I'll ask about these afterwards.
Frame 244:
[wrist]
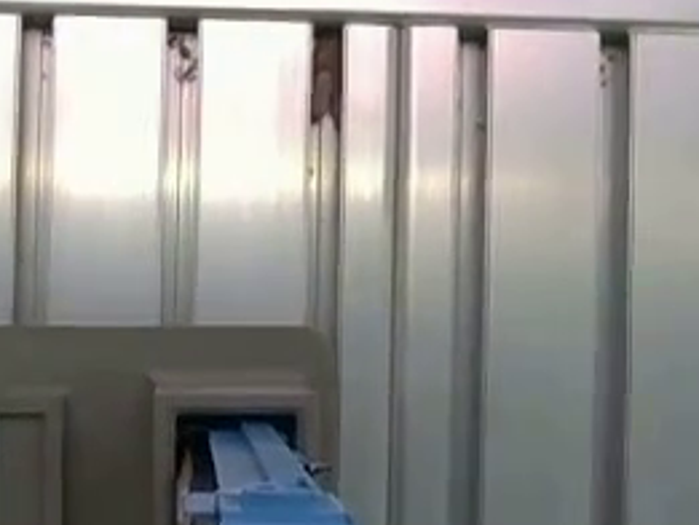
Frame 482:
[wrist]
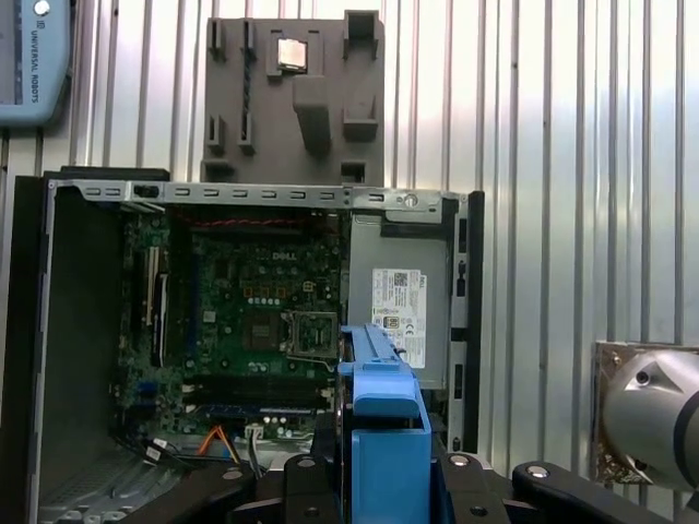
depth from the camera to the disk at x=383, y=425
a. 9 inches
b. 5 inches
b
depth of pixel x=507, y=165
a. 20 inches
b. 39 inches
a
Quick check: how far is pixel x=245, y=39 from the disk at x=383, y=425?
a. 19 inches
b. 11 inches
a
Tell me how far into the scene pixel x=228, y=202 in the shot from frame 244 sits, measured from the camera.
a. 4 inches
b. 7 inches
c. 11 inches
c
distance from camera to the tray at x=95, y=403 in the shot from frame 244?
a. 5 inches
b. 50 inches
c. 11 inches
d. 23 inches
c
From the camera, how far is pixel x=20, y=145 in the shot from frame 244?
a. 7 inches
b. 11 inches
b
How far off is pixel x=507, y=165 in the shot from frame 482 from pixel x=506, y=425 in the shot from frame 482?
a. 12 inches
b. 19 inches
a
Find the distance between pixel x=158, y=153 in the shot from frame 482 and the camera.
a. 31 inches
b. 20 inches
b
